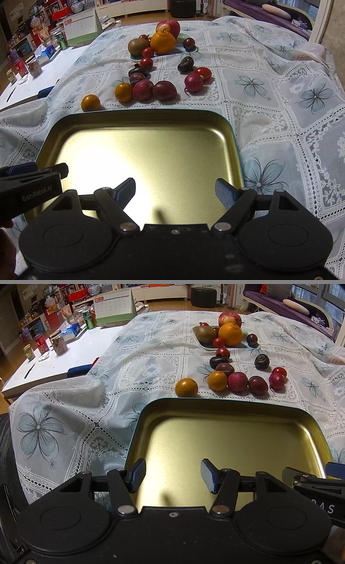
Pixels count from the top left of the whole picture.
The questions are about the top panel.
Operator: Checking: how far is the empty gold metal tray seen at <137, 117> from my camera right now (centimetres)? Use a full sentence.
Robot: The z-distance from the camera to the empty gold metal tray seen at <137, 117> is 25.4 cm.
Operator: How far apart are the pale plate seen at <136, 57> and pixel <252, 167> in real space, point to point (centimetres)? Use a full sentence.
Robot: A straight line from the pale plate seen at <136, 57> to pixel <252, 167> would be 39.2 cm long.
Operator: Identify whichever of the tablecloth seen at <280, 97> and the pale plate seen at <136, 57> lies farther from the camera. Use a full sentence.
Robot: Between the tablecloth seen at <280, 97> and the pale plate seen at <136, 57>, the greater distance from the camera belongs to the pale plate.
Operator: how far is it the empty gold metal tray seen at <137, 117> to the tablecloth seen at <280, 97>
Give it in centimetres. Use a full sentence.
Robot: The 3D distance between the empty gold metal tray seen at <137, 117> and the tablecloth seen at <280, 97> comes to 29.8 cm.
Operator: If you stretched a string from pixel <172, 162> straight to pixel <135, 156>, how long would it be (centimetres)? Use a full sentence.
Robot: The real-world distance between pixel <172, 162> and pixel <135, 156> is approximately 5.6 cm.
